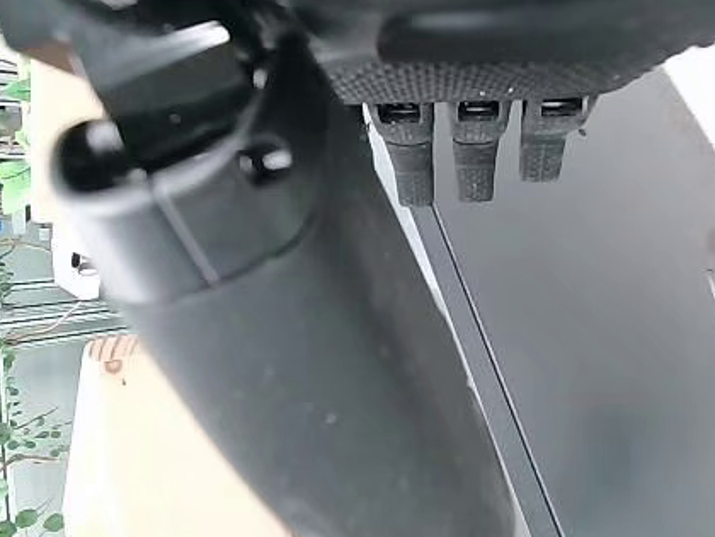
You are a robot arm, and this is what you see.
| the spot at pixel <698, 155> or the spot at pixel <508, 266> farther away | The spot at pixel <698, 155> |
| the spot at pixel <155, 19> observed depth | 5.1 centimeters |
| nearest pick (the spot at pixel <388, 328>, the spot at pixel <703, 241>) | The spot at pixel <388, 328> |
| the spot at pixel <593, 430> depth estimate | 26.6 centimeters |
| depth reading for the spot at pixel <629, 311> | 32.8 centimeters |
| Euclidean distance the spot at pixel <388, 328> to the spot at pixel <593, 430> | 25.1 centimeters |
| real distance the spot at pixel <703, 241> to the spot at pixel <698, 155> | 12.8 centimeters |
